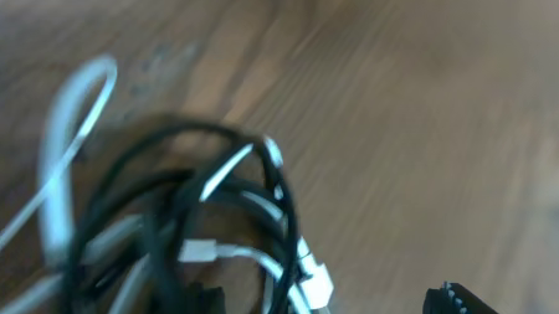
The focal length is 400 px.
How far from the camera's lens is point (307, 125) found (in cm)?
21.9

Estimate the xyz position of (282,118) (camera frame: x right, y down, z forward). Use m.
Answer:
(0.002, -0.020, 0.217)

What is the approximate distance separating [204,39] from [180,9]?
0.072ft

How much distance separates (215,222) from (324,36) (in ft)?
0.431

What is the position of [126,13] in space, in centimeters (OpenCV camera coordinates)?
(-7.9, -7.5, 22.0)

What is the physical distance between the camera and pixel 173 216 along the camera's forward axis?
0.563 ft

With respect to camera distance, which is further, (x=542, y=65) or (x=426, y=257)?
(x=542, y=65)

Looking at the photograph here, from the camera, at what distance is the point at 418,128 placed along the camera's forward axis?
0.235 m

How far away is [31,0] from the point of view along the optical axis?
211mm

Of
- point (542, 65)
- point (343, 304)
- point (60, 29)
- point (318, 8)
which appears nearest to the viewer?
point (343, 304)

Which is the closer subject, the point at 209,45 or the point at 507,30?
the point at 209,45

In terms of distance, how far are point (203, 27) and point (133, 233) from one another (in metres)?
0.116

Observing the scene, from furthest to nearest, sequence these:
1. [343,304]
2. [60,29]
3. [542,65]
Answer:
[542,65], [60,29], [343,304]

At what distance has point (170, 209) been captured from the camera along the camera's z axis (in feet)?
0.577

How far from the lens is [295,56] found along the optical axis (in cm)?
23.4

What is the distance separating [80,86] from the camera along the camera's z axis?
199mm

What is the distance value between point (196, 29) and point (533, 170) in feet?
0.733

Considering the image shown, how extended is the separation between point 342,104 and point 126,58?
114 mm

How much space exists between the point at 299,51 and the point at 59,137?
13.0 centimetres

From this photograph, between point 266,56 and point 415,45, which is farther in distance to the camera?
point 415,45

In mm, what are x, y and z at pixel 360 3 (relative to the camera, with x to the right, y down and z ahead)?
(54, -102, 265)

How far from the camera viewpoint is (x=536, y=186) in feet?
0.786

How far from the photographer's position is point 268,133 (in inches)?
8.33
